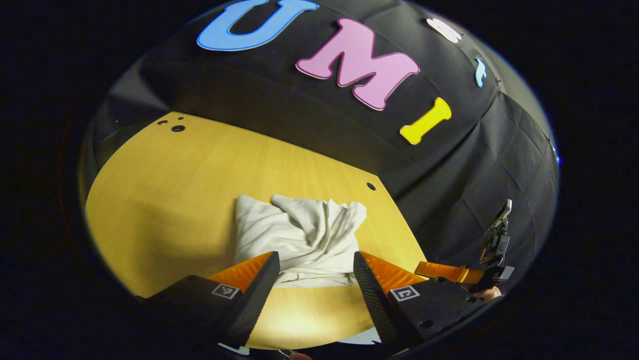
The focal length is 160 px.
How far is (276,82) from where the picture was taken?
388 millimetres

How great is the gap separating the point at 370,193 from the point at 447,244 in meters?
0.715

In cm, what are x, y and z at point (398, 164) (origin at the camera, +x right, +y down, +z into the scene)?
(42.9, -11.6, 78.8)

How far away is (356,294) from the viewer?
0.911ft

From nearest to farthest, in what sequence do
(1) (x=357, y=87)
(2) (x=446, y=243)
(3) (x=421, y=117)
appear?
1. (1) (x=357, y=87)
2. (3) (x=421, y=117)
3. (2) (x=446, y=243)

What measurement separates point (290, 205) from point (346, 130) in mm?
409

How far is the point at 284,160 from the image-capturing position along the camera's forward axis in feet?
1.776

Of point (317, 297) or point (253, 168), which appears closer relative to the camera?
point (317, 297)

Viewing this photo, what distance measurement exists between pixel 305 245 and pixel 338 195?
1.004ft

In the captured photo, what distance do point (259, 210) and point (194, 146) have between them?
0.327m

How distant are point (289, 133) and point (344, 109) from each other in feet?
0.758

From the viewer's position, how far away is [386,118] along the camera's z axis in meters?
0.542

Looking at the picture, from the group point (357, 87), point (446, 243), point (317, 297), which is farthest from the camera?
point (446, 243)

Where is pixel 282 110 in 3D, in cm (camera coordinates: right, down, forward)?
(-12.6, -28.3, 49.0)

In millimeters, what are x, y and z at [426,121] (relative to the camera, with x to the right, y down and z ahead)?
(486, -319, 557)

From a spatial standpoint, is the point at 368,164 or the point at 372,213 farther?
the point at 368,164

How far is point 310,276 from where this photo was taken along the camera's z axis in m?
0.261

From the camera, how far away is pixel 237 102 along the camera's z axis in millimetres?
436

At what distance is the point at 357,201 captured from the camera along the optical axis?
1.998ft

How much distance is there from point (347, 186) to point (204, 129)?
618 mm

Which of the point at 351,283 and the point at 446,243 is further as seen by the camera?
the point at 446,243

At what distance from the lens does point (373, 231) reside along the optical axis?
530mm

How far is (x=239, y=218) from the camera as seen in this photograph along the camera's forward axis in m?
0.277
